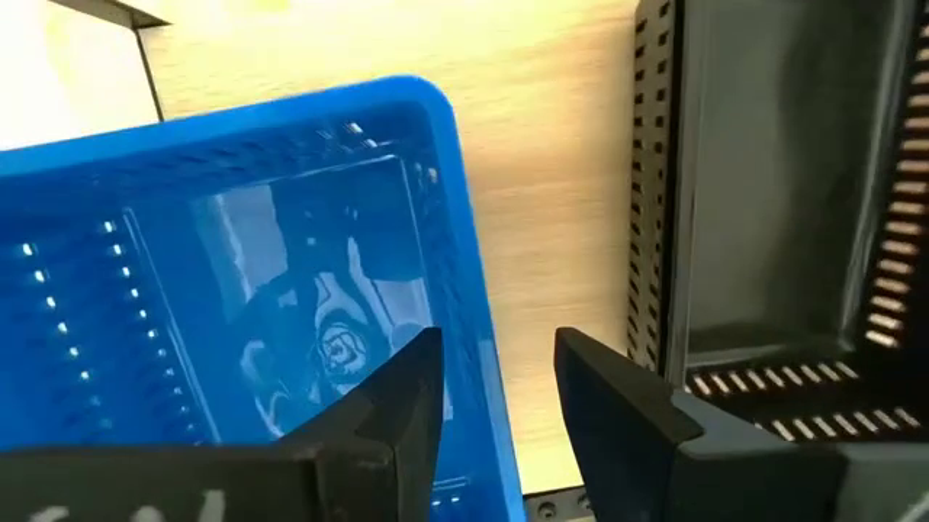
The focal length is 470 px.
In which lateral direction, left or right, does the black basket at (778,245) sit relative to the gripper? right
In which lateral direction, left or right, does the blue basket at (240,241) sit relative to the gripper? left
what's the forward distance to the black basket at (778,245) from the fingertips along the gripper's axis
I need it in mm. 75
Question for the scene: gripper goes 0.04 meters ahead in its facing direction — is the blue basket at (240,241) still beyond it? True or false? True.
